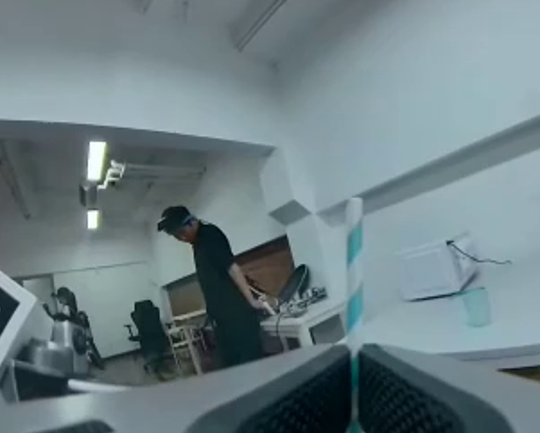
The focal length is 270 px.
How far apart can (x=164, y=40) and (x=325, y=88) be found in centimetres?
137.0

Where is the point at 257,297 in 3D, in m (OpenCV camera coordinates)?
(-0.106, 0.589, 1.987)

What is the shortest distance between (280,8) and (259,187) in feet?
5.793

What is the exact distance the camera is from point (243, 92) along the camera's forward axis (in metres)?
2.297

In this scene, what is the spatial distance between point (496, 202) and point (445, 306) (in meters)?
0.831

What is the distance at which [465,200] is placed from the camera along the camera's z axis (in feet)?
4.467

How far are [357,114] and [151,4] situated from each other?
1885 mm

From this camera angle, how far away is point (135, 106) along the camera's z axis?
175.6 cm

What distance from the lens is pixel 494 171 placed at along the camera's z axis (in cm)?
120.4

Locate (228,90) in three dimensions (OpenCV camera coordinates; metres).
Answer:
(-0.382, -1.043, 2.217)

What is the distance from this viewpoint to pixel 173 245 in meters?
5.304

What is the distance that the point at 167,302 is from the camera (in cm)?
577.1

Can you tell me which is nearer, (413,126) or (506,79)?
(506,79)

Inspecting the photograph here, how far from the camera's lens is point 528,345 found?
0.377 meters

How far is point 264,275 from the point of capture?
311.9 centimetres

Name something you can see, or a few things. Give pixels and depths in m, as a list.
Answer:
- straw [354,277]: 0.110 m

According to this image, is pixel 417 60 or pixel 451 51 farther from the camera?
pixel 417 60

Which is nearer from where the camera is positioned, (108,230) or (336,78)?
(336,78)
